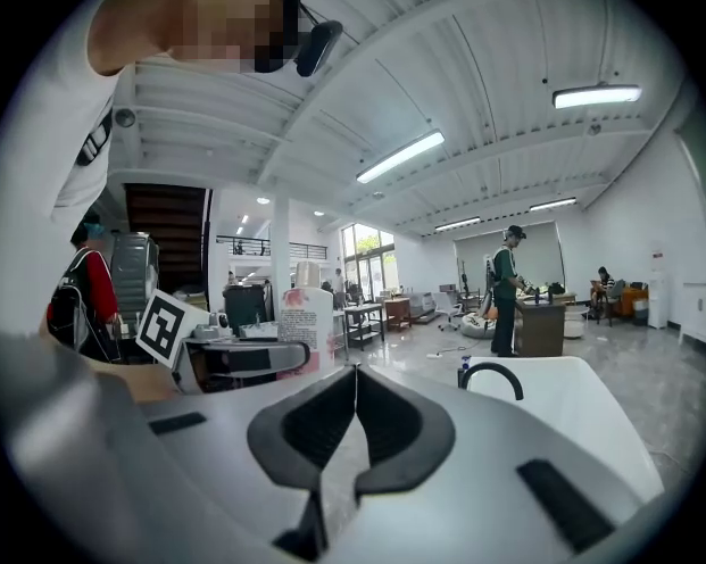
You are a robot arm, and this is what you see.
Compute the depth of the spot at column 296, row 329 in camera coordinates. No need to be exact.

18 centimeters.

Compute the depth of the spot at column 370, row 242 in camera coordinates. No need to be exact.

547 centimeters.

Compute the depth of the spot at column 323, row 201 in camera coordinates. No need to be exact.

321 centimeters.

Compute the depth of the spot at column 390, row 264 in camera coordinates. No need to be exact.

534 centimeters.

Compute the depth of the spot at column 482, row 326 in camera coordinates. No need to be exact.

291 centimeters.

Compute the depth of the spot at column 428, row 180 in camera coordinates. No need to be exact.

248 centimeters.

